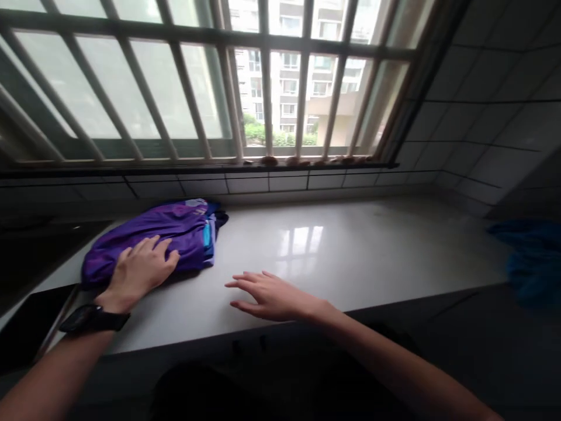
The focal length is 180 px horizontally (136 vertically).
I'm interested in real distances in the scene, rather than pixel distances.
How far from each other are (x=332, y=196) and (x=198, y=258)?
558 millimetres

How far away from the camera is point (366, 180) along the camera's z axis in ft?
2.451

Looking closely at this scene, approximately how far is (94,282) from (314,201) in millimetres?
654

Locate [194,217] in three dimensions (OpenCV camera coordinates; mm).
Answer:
(-233, 27, 513)

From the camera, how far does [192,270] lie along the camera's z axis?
1.346 feet

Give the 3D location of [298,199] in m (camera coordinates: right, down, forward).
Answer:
(0.074, -0.059, 0.736)

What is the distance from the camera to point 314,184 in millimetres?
723

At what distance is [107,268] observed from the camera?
380 millimetres

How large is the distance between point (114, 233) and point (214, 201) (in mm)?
308

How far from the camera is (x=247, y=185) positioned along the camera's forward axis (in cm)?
68.3

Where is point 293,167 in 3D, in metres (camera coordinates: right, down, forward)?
(0.046, -0.199, 0.658)

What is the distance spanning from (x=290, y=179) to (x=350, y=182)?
0.253m

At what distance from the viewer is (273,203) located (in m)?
0.729

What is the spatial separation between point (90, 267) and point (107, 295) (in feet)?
0.508

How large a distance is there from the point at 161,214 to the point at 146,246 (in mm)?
167

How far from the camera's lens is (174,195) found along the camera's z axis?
66.6cm

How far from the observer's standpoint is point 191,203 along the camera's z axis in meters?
0.577

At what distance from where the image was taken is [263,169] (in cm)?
64.5
